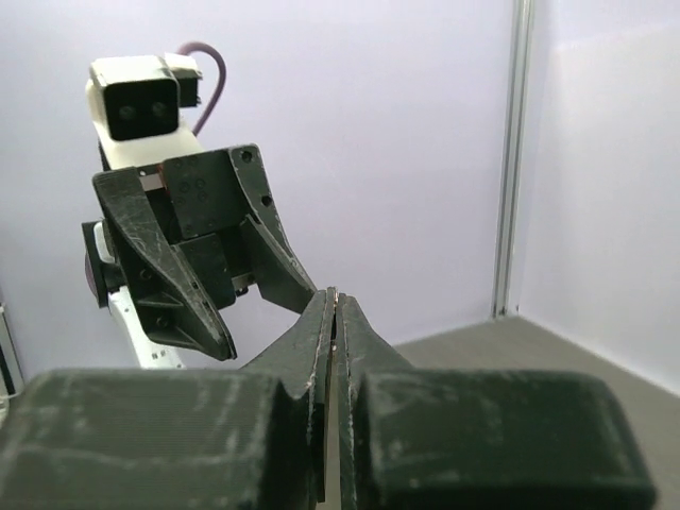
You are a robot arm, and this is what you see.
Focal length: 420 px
Need the closer of the surface at <661, 296> and the surface at <526, 420> to the camera.
surface at <526, 420>
Figure out whether the surface at <424, 289> or the surface at <289, 173> is nearer the camera.
surface at <289, 173>
The surface at <361, 204> — depth? (in inches) Number only.
32.7
Which one's further back, the surface at <661, 168> or the surface at <575, 205>?
surface at <575, 205>
What distance is there between the surface at <361, 204> and the surface at <424, 289>? (in inches) Number only.
10.3
